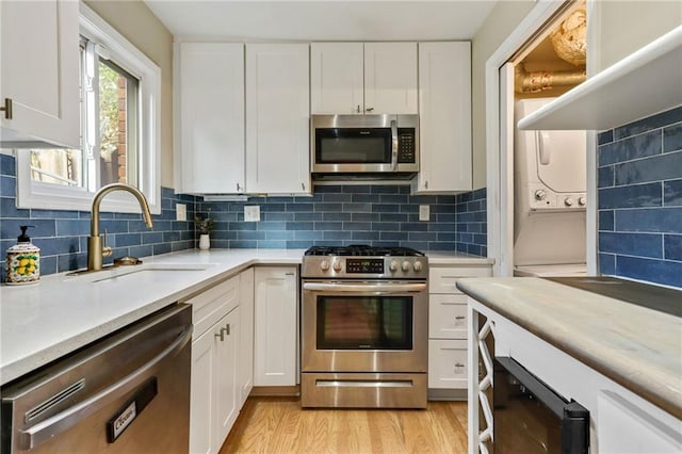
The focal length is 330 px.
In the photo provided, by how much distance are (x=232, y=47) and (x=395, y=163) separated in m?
1.44

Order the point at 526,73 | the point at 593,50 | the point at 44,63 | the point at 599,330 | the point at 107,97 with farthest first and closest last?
the point at 526,73 → the point at 107,97 → the point at 593,50 → the point at 44,63 → the point at 599,330

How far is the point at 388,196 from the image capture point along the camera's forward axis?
2699 millimetres

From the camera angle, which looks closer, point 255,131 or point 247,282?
point 247,282

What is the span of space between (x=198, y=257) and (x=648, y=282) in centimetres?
213

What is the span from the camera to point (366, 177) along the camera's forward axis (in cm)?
256

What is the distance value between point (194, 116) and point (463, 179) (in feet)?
6.51

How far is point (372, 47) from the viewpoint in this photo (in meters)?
2.39

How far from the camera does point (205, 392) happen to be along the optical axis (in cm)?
135

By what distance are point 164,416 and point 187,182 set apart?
1779mm

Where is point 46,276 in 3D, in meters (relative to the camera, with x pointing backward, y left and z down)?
(-1.29, 1.14, 0.19)

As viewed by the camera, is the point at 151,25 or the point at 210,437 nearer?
the point at 210,437

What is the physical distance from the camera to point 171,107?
238cm

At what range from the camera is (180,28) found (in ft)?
7.47

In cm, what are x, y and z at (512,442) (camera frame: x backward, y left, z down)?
(-81, -42, 53)

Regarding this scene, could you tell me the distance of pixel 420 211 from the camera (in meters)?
2.70

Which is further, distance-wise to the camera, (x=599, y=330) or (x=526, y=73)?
(x=526, y=73)

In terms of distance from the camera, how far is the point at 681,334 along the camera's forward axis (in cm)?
58

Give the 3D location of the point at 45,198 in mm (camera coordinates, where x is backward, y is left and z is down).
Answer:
(-1299, 1152, -110)

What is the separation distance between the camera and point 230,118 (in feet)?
7.92

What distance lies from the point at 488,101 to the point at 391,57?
0.76 metres

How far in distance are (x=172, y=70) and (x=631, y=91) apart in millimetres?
2604

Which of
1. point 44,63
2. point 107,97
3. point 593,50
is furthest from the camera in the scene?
point 107,97
